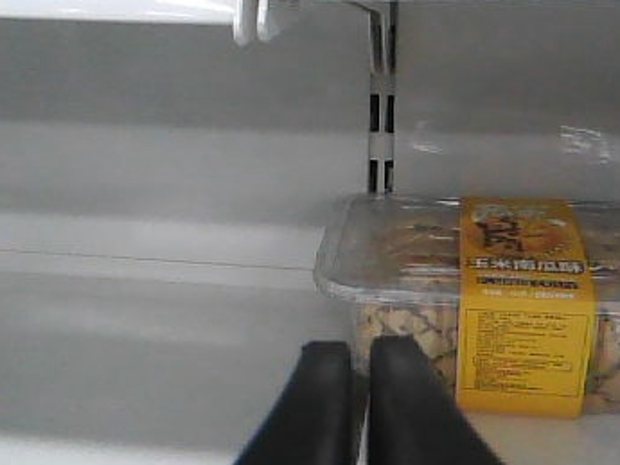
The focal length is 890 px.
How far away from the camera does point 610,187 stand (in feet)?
2.018

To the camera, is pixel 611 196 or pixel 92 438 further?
pixel 611 196

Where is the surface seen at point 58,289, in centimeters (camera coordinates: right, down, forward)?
(-19.5, 4.5, 70.6)

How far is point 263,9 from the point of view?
9.49 inches

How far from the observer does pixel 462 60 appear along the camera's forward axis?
23.66 inches

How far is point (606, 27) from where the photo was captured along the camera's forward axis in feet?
1.882

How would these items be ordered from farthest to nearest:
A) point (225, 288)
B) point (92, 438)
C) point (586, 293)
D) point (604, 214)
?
point (225, 288), point (604, 214), point (92, 438), point (586, 293)

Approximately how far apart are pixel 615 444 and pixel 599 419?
23 millimetres

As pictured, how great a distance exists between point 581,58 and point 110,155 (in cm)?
35.3

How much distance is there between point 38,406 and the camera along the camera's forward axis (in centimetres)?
56.3

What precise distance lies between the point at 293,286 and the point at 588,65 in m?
0.275

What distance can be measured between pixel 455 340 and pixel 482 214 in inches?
4.15

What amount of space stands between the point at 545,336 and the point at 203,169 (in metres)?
0.298

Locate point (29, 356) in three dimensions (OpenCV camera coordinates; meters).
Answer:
(-0.189, 0.084, 0.617)

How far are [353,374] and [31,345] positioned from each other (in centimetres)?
56.2

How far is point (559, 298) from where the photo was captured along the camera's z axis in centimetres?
47.6

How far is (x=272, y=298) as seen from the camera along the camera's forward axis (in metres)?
0.682

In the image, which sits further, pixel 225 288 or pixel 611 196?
pixel 225 288

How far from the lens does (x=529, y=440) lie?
511 mm

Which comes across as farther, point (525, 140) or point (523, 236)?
point (525, 140)

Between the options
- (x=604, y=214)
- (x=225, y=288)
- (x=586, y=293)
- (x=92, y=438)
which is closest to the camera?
(x=586, y=293)

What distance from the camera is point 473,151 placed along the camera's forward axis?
62.5 centimetres

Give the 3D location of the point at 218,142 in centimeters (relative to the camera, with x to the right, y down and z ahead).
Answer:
(-6.8, -6.7, 66.0)
